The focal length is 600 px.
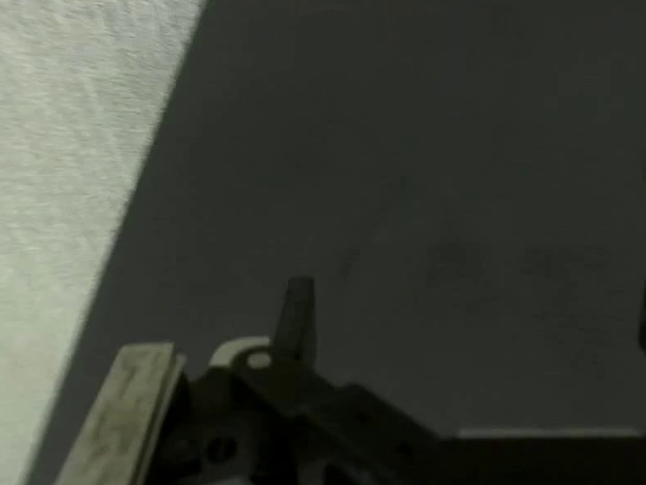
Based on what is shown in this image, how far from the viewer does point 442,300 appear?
0.805ft

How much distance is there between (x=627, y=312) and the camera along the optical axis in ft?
0.773

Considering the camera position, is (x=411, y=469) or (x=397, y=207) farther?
(x=397, y=207)

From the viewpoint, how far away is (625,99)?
318mm

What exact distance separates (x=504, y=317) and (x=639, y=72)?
0.629 feet

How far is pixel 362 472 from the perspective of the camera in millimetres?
85

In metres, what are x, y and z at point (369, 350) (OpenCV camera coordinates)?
(0.018, 0.042, 0.234)

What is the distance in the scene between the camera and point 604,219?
0.267 meters

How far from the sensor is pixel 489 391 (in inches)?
8.69

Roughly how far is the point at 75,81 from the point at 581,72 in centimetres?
86.2

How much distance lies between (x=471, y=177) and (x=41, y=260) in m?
1.288

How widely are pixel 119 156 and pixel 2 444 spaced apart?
1.490m

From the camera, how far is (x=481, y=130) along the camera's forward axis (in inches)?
12.06

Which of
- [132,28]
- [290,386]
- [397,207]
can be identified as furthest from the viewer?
[132,28]

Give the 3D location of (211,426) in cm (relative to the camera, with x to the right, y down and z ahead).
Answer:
(-2.0, 3.3, 11.2)

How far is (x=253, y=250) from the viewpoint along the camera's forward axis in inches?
10.41

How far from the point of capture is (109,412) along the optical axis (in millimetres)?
104

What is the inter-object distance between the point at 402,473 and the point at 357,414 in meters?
0.015

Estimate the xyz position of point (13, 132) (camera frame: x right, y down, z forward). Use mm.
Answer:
(-531, -190, 1092)

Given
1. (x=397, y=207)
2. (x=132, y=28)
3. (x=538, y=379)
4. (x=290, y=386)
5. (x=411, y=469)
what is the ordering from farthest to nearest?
(x=132, y=28) > (x=397, y=207) > (x=538, y=379) > (x=290, y=386) > (x=411, y=469)

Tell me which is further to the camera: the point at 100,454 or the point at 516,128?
the point at 516,128

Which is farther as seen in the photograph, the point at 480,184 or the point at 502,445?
the point at 480,184

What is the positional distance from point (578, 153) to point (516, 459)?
9.46 inches
